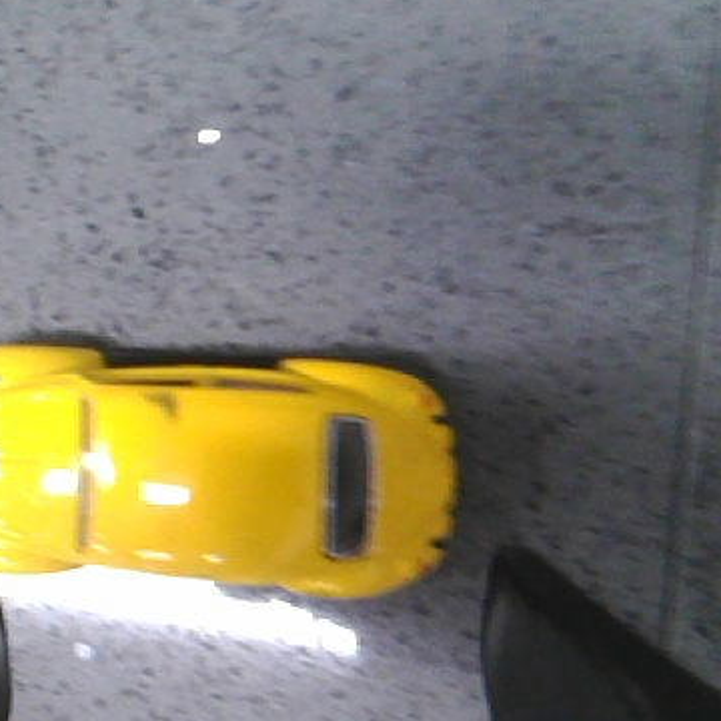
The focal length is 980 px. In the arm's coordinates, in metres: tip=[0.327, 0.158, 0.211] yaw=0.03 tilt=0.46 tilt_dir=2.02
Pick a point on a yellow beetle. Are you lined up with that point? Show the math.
Yellow beetle: at (303, 477)
Spot straight below the gripper: (328, 558)
Error right in the image ≈ -0.005 m
Error up in the image ≈ 0.015 m
Image right, in the arm's axes = (cos(yaw), sin(yaw)) = (cos(0.03), sin(0.03)) = (1.000, 0.030)
Image up, in the arm's axes = (-sin(yaw), cos(yaw)) = (-0.030, 1.000)
Move = error right × image right + error up × image up = -0.005 × (1.000, 0.030) + 0.015 × (-0.030, 1.000) = (-0.005, 0.015) m
Goal = tip + move = (0.327, 0.158) + (-0.005, 0.015) = (0.322, 0.173) m
Distance to move = √((-0.005)² + 0.015²) = 0.016 m
Lined up (within 0.02 m)? 0.016 < 0.02, so yes
